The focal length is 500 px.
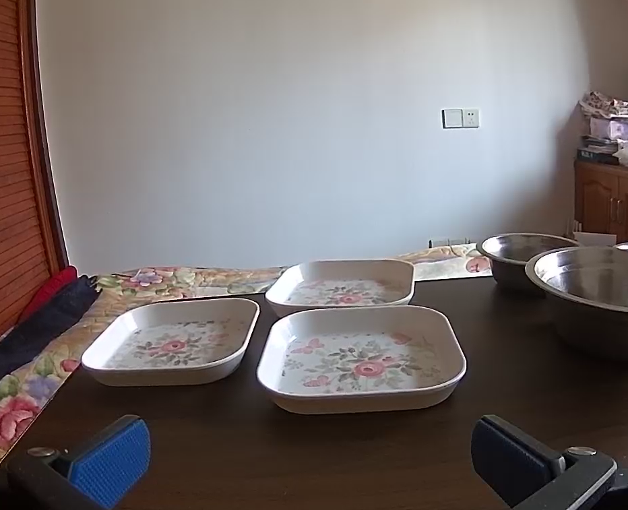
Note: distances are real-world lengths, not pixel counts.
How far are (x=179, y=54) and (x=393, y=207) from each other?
117.0cm

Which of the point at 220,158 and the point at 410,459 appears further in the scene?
the point at 220,158

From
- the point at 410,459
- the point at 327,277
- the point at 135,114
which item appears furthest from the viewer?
the point at 135,114

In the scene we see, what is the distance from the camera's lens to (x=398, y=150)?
7.131 ft

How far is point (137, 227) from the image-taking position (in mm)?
2246

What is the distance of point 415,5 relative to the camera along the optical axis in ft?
6.591

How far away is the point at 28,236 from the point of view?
1.154m

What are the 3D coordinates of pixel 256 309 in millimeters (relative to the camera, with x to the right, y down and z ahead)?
(-55, 52, 482)

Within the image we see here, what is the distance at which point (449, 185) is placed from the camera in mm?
2211

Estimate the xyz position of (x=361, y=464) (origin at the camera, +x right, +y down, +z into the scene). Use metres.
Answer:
(0.027, 0.119, 0.272)

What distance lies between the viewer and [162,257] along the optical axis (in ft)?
7.490

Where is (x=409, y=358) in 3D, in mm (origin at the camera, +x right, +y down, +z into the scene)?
(75, 81, 389)

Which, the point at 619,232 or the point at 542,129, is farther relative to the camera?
the point at 542,129

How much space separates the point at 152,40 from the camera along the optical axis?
203.3 centimetres

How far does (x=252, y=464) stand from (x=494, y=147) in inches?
85.05

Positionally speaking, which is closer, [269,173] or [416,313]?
[416,313]

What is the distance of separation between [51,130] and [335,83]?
1.331 m

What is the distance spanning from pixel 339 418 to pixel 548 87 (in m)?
2.254

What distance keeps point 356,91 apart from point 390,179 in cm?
41.8

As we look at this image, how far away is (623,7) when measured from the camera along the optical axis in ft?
6.426

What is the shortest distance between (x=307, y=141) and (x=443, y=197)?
651 millimetres

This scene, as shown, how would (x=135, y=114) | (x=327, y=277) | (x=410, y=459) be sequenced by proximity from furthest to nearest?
(x=135, y=114), (x=327, y=277), (x=410, y=459)

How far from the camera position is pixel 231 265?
7.530ft
